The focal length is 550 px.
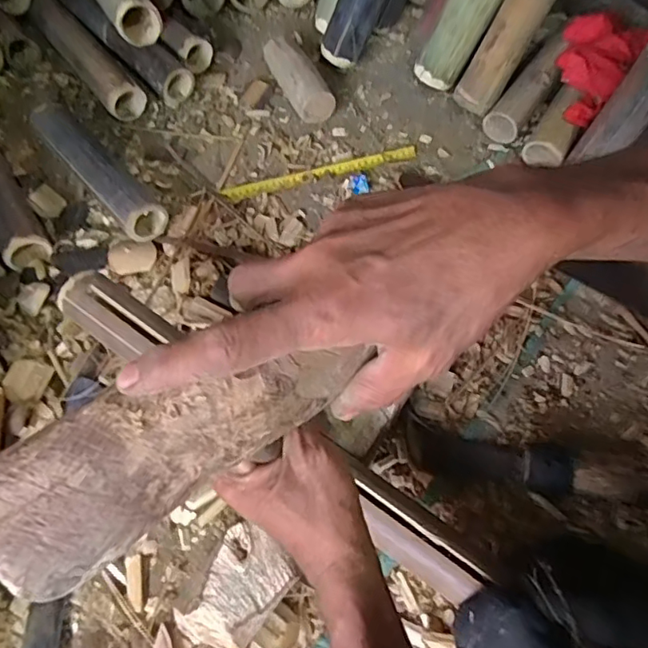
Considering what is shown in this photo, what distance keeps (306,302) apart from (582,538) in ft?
1.519

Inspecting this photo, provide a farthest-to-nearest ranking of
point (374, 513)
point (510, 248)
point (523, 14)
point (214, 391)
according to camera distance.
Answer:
1. point (523, 14)
2. point (374, 513)
3. point (214, 391)
4. point (510, 248)

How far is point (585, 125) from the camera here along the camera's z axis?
74.0cm

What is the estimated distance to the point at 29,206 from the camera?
0.733 m

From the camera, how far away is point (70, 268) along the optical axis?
689 mm

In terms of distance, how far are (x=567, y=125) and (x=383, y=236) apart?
0.632 meters

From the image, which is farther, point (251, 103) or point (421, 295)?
point (251, 103)

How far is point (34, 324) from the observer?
2.207 ft

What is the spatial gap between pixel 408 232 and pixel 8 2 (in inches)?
36.90

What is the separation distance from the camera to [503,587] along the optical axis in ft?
1.536

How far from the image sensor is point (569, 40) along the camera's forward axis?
761 mm

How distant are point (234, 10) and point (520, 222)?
35.21 inches

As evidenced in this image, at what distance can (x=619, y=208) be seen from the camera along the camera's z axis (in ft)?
0.773

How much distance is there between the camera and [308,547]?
335 mm

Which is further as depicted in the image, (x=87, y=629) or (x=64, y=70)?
(x=64, y=70)

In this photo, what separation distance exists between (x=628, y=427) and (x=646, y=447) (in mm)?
26

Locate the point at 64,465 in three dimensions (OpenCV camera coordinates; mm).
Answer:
(-109, 59, 240)

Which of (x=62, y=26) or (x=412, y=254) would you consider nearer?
(x=412, y=254)

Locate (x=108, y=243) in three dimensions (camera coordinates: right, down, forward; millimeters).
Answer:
(-279, -106, 722)

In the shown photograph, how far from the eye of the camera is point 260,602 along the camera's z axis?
498 mm

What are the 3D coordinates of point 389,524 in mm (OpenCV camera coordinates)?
(59, 176, 493)

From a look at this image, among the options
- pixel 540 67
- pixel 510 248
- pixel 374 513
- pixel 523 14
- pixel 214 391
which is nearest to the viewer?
pixel 510 248

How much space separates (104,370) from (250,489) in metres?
0.356
